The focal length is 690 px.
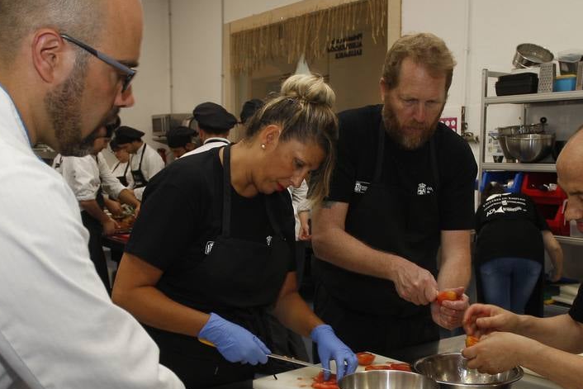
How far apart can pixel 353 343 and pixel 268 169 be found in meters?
0.83

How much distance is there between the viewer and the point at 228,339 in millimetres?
1771

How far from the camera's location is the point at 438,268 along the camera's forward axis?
2.67 metres

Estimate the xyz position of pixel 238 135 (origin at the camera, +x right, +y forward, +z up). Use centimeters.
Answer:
(-17, 221, 19)

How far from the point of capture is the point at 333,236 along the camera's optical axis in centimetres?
240

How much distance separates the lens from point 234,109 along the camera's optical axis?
8.65m

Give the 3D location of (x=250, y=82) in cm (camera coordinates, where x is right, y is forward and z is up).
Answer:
(-52, 888, 141)

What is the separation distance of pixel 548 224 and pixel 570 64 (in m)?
1.03

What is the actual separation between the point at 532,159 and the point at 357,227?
249 centimetres

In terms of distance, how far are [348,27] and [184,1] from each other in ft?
11.4

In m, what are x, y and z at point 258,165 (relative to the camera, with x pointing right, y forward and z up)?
(-0.09, 1.91, 0.08)

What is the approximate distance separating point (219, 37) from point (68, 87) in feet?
26.1

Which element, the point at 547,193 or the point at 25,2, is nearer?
the point at 25,2

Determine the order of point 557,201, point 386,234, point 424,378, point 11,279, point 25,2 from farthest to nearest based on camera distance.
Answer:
1. point 557,201
2. point 386,234
3. point 424,378
4. point 25,2
5. point 11,279

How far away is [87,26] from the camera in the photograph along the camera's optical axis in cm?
109

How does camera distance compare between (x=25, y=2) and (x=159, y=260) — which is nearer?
(x=25, y=2)

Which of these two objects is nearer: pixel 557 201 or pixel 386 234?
pixel 386 234

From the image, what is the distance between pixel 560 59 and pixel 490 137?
88 centimetres

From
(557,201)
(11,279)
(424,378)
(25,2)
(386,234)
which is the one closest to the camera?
(11,279)

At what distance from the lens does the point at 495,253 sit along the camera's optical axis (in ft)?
13.7

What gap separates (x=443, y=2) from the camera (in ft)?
18.9

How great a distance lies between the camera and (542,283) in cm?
427

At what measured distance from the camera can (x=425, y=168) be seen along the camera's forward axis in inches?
98.1
